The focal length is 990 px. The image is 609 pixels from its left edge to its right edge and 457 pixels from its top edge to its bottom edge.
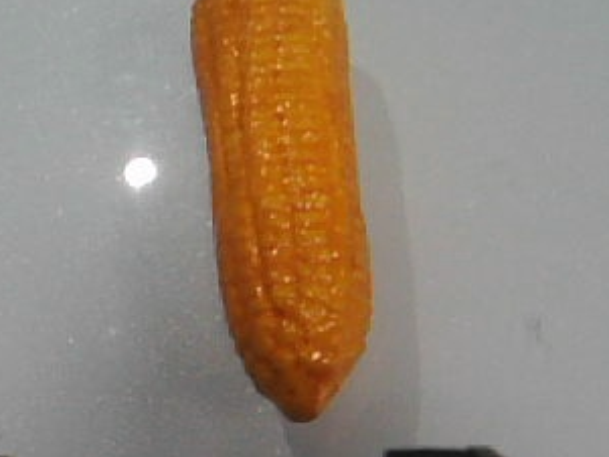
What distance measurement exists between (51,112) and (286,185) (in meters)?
0.106

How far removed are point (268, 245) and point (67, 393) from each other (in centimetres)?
7.8

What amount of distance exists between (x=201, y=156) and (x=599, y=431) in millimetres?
136

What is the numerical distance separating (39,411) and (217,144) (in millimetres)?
91

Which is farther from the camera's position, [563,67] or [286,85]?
[563,67]

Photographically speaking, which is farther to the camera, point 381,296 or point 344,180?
point 381,296

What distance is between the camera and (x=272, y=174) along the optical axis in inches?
9.98

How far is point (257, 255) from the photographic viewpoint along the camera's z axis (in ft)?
0.814

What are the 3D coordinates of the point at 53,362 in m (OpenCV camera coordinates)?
(-0.072, 0.039, 0.281)

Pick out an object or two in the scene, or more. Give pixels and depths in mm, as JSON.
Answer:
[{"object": "corn", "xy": [284, 172], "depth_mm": 253}]

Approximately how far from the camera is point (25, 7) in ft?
1.117

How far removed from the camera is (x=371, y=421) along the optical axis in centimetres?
26.5

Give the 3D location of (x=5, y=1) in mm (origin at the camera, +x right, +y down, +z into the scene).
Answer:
(-105, -80, 343)

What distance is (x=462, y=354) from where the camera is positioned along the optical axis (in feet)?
0.888

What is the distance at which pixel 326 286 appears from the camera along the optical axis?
0.244 meters

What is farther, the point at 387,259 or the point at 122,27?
the point at 122,27

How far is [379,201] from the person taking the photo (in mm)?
293

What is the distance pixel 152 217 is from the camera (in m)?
0.299
